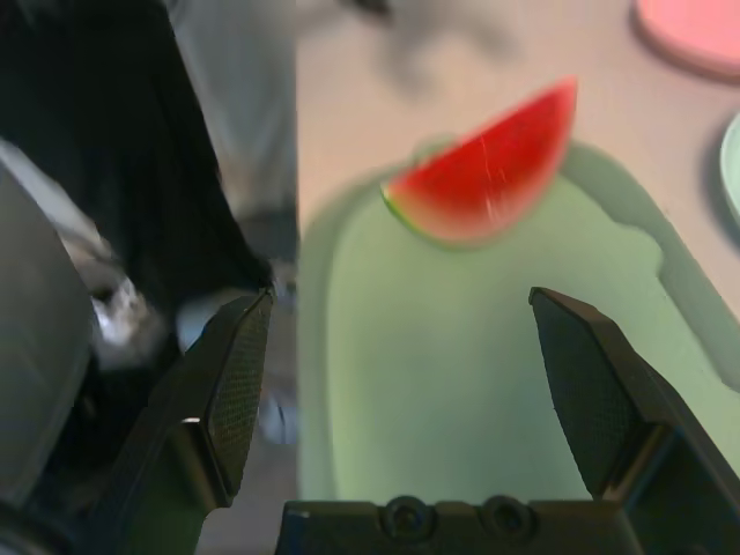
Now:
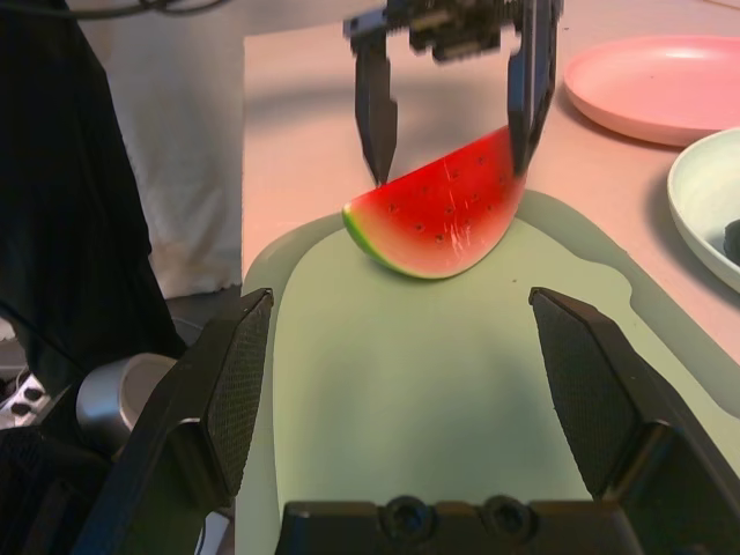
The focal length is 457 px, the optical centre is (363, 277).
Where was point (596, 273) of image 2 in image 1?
[629, 241]
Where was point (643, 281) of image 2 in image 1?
[676, 249]
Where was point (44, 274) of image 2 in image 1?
[132, 218]
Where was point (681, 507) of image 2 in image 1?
on the gripper
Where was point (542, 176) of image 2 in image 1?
[597, 124]
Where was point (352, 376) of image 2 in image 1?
[391, 343]
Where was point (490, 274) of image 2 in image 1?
[524, 241]
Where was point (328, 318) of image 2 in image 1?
[372, 287]
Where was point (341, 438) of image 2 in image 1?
[382, 398]
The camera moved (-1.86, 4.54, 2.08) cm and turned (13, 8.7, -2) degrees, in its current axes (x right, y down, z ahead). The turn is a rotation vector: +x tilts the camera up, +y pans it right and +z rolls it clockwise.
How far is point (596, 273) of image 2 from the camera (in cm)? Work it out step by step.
Match in image 1: (629, 241)
Lens distortion: small
Corrected for the turn = (629, 241) rotated by (-13, -8.7, 2) degrees = (544, 352)
Disparity in y = 352 - 273 = 79 px
Pixels from centre = 352 - 277 = 75 px
Depth = (focal length * move down - pixels from centre * move ahead) / disparity = (457 * 4.54 - 75 * 2.08) / 79 = (2074.78 - 156) / 79 = 1918.78 / 79 = 24.3 cm
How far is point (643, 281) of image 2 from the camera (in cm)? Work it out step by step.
Match in image 1: (676, 249)
Lens distortion: small
Corrected for the turn = (676, 249) rotated by (-13, -8.7, 2) degrees = (585, 361)
Disparity in y = 361 - 281 = 80 px
Pixels from centre = 361 - 277 = 84 px
Depth = (focal length * move down - pixels from centre * move ahead) / disparity = (457 * 4.54 - 84 * 2.08) / 80 = (2074.78 - 174.72) / 80 = 1900.06 / 80 = 23.8 cm
